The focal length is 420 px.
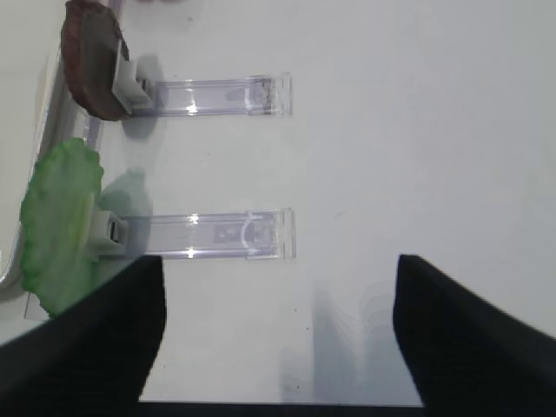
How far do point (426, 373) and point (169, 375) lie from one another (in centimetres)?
23.8

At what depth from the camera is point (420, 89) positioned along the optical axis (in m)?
0.369

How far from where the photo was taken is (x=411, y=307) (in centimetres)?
10.8

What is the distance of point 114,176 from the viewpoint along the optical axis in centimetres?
35.0

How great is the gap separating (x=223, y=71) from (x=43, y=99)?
0.160 meters

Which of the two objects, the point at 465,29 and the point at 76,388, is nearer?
the point at 76,388

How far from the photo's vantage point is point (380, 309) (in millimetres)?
305

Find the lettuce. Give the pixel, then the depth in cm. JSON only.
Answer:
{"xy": [59, 221], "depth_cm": 25.6}

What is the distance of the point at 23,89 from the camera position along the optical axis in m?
0.383

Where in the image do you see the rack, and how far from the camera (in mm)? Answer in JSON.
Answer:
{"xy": [218, 234], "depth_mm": 329}

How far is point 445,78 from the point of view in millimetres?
372

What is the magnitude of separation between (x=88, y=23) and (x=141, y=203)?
0.443 ft

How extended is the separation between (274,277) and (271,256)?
0.016 meters

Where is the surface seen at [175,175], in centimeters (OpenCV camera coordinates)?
(-8.7, -1.6, 34.9)

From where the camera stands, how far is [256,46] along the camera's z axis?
1.287 feet

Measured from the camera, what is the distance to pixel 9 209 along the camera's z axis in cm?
34.1

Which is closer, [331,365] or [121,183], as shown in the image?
[331,365]

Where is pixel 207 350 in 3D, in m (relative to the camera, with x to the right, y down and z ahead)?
(-0.051, 0.109, 0.299)

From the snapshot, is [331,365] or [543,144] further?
[543,144]
